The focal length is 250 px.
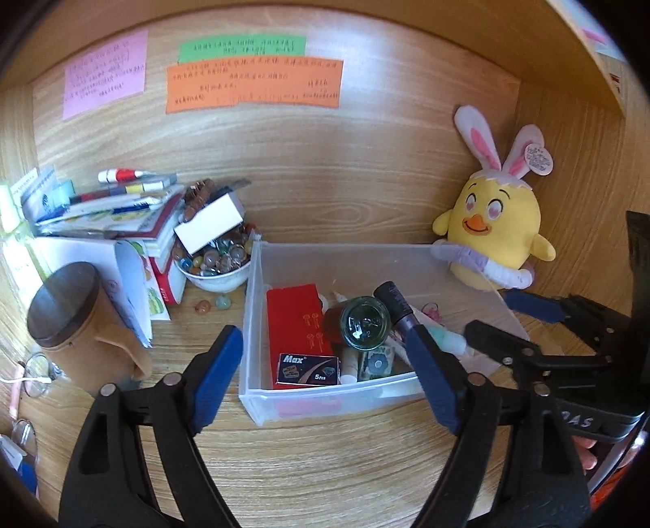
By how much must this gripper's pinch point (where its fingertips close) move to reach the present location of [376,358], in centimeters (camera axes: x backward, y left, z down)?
(-7.0, -4.5, 4.8)

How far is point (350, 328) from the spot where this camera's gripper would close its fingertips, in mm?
44

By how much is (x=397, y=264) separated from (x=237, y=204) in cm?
19.7

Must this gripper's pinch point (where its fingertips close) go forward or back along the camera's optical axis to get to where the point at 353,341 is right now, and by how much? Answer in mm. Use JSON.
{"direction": "forward", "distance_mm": 34}

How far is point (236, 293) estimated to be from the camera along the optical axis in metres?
0.293

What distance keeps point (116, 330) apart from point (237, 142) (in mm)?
237

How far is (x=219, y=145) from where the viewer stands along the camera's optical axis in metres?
0.256

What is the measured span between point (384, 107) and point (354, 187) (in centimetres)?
11.8

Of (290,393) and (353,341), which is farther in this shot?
(353,341)

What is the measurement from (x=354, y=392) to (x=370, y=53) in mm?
345

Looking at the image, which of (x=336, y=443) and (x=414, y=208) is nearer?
(x=336, y=443)

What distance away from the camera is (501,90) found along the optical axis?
0.255 m

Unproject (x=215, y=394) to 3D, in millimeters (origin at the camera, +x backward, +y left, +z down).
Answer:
(-73, 39, 46)

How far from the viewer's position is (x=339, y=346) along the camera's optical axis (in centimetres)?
21.3

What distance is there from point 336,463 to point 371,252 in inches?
8.46

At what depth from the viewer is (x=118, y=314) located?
17.4 cm

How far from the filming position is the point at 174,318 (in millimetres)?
248

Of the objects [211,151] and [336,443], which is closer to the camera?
[336,443]

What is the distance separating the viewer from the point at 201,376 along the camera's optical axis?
2.76 inches

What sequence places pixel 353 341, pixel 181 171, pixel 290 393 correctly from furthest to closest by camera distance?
1. pixel 181 171
2. pixel 353 341
3. pixel 290 393

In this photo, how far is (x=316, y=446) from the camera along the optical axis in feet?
0.541

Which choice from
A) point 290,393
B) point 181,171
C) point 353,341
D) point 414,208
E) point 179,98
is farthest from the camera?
point 414,208

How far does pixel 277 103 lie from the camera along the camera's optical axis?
0.243 m

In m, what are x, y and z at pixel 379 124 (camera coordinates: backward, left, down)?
(-0.282, -0.071, -0.178)

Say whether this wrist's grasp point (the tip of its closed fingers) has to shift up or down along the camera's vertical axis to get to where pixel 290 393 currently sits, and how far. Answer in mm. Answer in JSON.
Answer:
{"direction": "down", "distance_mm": 44}

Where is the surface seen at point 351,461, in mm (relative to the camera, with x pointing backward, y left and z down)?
(-155, -21, 163)

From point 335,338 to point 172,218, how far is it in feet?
0.679
